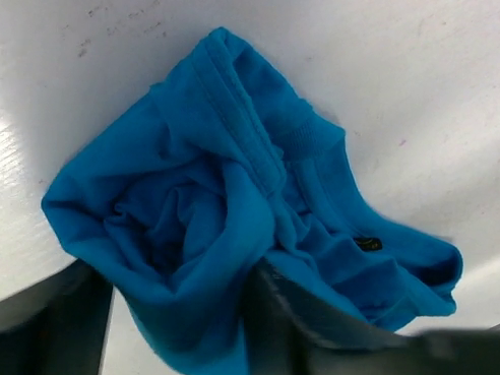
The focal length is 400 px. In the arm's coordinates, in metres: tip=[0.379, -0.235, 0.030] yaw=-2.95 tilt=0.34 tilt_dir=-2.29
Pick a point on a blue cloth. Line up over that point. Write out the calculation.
Blue cloth: pixel (221, 173)
Going straight down, the gripper lands at: (177, 251)
Gap right in the image: about 0.014 m
Gap up in the image: about 0.036 m
Image right, in the arm's axes = (cos(yaw), sin(yaw)) = (cos(-2.95), sin(-2.95)) = (-0.982, -0.190)
Image up, in the arm's axes = (-sin(yaw), cos(yaw)) = (0.190, -0.982)
Move = gap right * image right + gap up * image up = 0.014 * (-0.982, -0.190) + 0.036 * (0.190, -0.982) = (-0.007, -0.038) m
Target = tip + move = (0.379, -0.235) + (-0.007, -0.038) = (0.372, -0.273) m
Distance to move = sqrt((-0.007)^2 + (-0.038)^2) = 0.039 m
Lined up already (within 0.02 m)? 0.039 >= 0.02, so no
